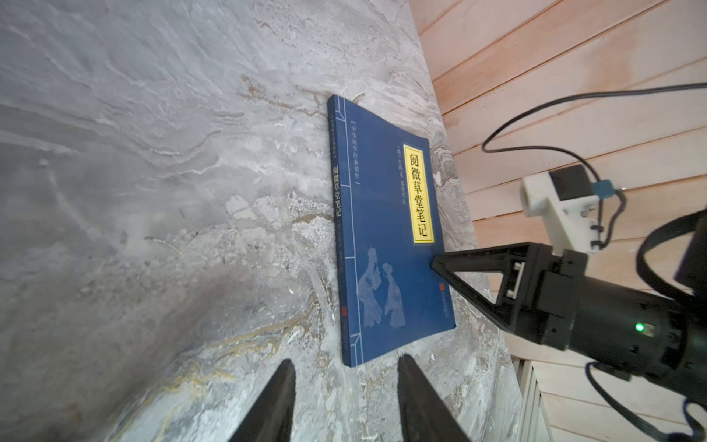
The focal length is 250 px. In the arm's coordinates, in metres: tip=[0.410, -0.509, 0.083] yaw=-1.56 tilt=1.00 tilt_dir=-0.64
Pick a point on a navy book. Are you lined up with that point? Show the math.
Navy book: at (394, 295)
Spot straight below the gripper: (274, 346)
Gap right in the image ≈ 0.096 m
Gap up in the image ≈ 0.026 m
Image right, in the arm's axes = (cos(yaw), sin(yaw)) = (cos(-1.56), sin(-1.56)) = (0.011, -1.000)
Image up, in the arm's axes = (-sin(yaw), cos(yaw)) = (1.000, 0.011)
Move = gap right * image right + gap up * image up = 0.096 * (0.011, -1.000) + 0.026 * (1.000, 0.011) = (0.027, -0.096) m
Target = tip + move = (0.410, -0.509) + (0.027, -0.096) = (0.437, -0.605) m
Distance to move = sqrt(0.027^2 + (-0.096)^2) = 0.100 m
Lined up (within 0.02 m)? 0.100 >= 0.02, so no
